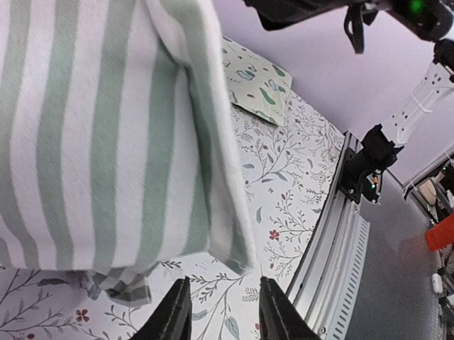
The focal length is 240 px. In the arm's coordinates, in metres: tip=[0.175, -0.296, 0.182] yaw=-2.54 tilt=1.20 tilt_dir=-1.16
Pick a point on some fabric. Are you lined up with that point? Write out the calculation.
Fabric: pixel (120, 170)
Spot straight below the gripper: (154, 314)
Error right in the picture ~ -0.050 m
Error up in the picture ~ 0.022 m
Picture right, in the arm's axes = (cos(yaw), sin(yaw)) = (cos(-2.54), sin(-2.54)) = (-0.824, -0.566)
Picture up, in the arm's axes = (-sin(yaw), cos(yaw)) = (0.566, -0.824)
Move = error right * picture right + error up * picture up = -0.050 * (-0.824, -0.566) + 0.022 * (0.566, -0.824) = (0.054, 0.010) m
New position = tip + move = (0.175, -0.296) + (0.054, 0.010) = (0.229, -0.286) m
Length of the move = sqrt(0.054**2 + 0.010**2) = 0.055 m
Lined up (within 0.02 m)? 0.055 >= 0.02, so no
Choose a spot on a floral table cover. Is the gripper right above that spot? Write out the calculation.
Floral table cover: pixel (289, 161)
Spot straight below the gripper: (154, 314)
Error right in the picture ~ 0.217 m
Error up in the picture ~ 0.289 m
Picture right, in the arm's axes = (cos(yaw), sin(yaw)) = (cos(-2.54), sin(-2.54)) = (-0.824, -0.566)
Picture up, in the arm's axes = (-sin(yaw), cos(yaw)) = (0.566, -0.824)
Move = error right * picture right + error up * picture up = 0.217 * (-0.824, -0.566) + 0.289 * (0.566, -0.824) = (-0.015, -0.361) m
New position = tip + move = (0.175, -0.296) + (-0.015, -0.361) = (0.160, -0.657) m
Length of the move = sqrt((-0.015)**2 + (-0.361)**2) = 0.361 m
Lined up (within 0.02 m)? 0.361 >= 0.02, so no
